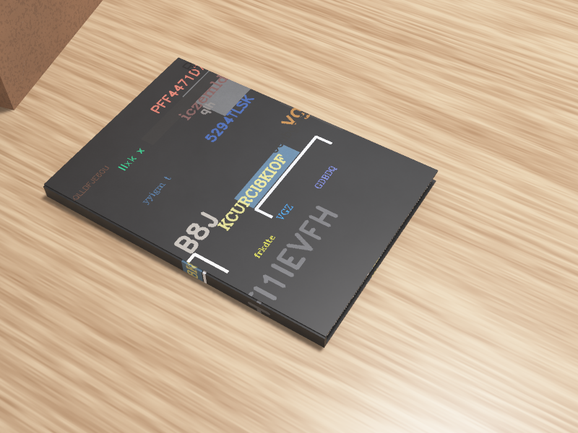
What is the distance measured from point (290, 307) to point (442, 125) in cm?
16.5

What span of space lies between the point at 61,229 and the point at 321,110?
0.174 m

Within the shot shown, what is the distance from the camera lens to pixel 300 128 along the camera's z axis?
1.543ft

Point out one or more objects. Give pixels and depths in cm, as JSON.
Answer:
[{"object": "book", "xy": [246, 195], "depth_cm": 43.9}]

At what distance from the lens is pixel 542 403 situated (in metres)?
0.372

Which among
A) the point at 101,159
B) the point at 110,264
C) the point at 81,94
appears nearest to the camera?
the point at 110,264

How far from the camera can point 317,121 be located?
473 mm

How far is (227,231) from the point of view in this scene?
42.4 centimetres

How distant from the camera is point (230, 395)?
1.236ft

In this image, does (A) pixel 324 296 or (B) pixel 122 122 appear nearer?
(A) pixel 324 296

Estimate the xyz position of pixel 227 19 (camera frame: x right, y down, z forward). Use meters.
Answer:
(-0.043, -0.137, 0.549)

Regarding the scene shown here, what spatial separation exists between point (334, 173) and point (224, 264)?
86 millimetres

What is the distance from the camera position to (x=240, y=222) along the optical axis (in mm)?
427

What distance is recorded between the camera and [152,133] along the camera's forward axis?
0.469 meters

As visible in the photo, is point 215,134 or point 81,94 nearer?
point 215,134

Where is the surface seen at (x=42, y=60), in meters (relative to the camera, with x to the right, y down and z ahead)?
(-0.160, -0.102, 0.513)

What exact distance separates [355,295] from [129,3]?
28.7cm

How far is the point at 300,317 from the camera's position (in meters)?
0.391
